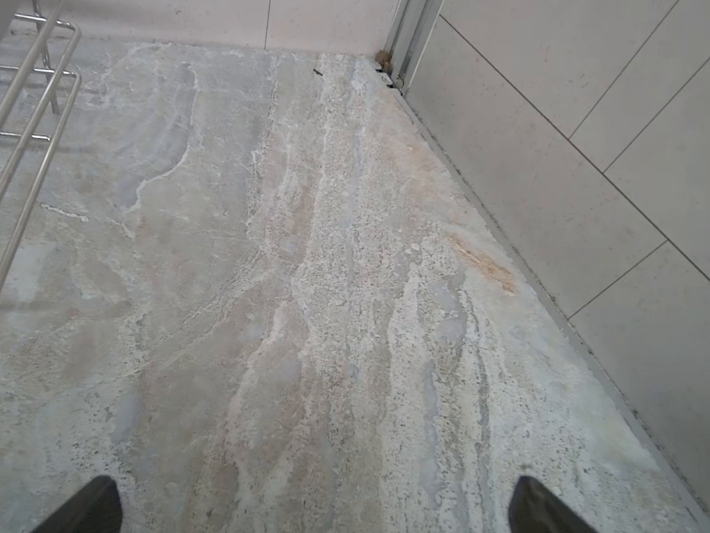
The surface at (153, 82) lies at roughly 11.7 inches from the camera.
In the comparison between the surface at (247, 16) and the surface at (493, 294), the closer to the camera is the surface at (493, 294).
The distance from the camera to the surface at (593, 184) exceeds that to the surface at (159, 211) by 3.9 inches.
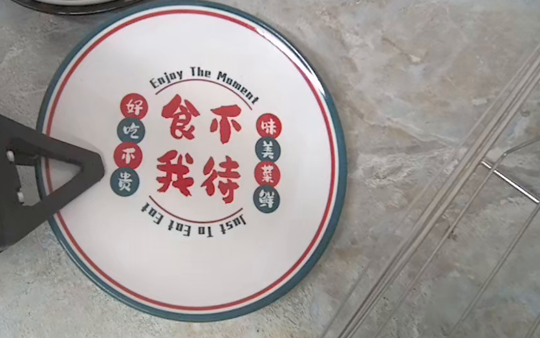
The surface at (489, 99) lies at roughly 13.7 inches from the camera.
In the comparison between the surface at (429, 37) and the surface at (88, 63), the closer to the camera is the surface at (88, 63).
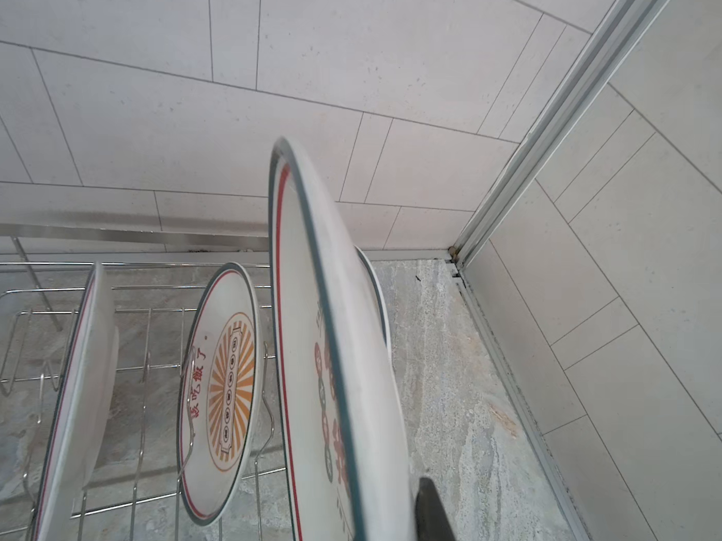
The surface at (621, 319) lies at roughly 15.4 inches from the camera.
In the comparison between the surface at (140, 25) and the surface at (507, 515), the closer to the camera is the surface at (140, 25).
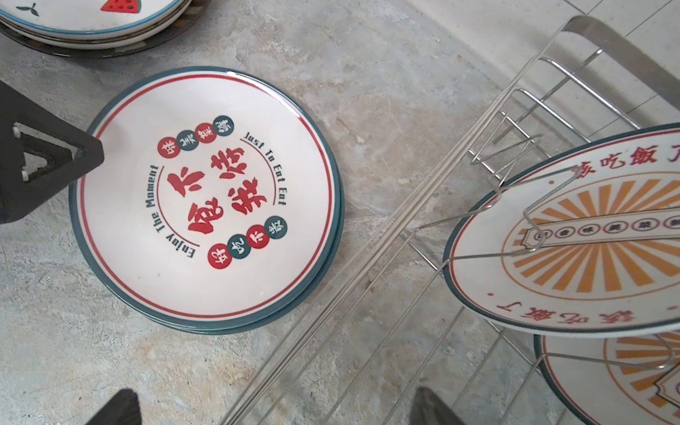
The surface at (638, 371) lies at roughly 10.5 inches from the camera.
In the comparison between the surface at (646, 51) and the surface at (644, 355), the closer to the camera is the surface at (644, 355).
